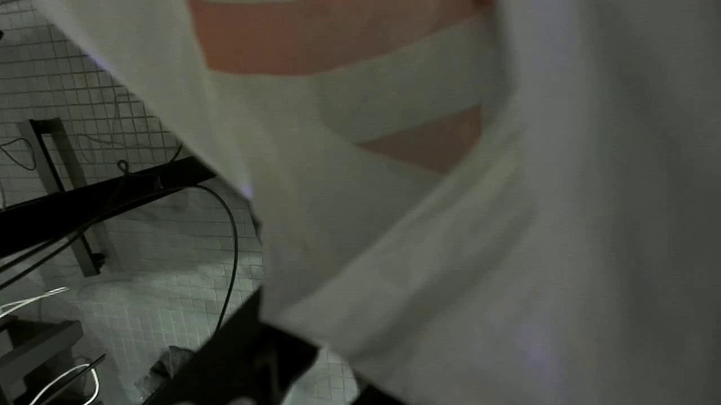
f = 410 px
Work out how far the surface at (105, 161) is from the camera's viewpoint. (in centimetres) Format: JSON -> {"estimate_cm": 142}
How far does the camera sit from the surface at (31, 162), in centimetres? Format: JSON -> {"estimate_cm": 147}
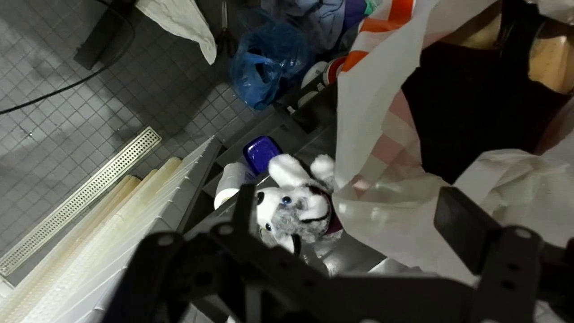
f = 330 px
Work out how far the surface at (254, 254) is from the camera's viewpoint. (in centimetres) Format: JSON -> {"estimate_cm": 9}
How far does the camera sit from the surface at (395, 98), in centimetres? Format: JSON -> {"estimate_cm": 30}
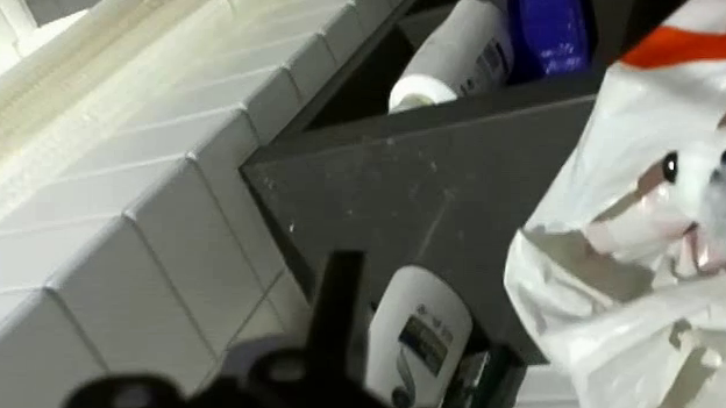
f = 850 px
Work out how far the surface at (243, 21) is from the camera's viewpoint. (in centimetres) Format: JSON -> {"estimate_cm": 93}
How far does the camera sit from the surface at (134, 83), in centimetres? Format: JSON -> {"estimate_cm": 80}
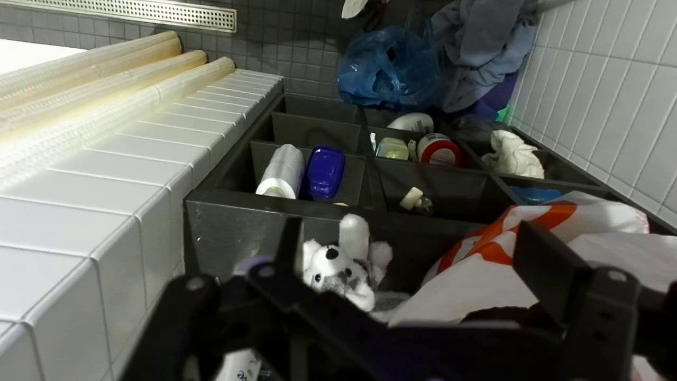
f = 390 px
Work out how far the surface at (195, 214) is from the camera's viewpoint. (in centimetres) Format: JSON -> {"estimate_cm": 51}
How far does the camera sit from the surface at (186, 211), in centimetres? Format: JSON -> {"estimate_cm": 51}
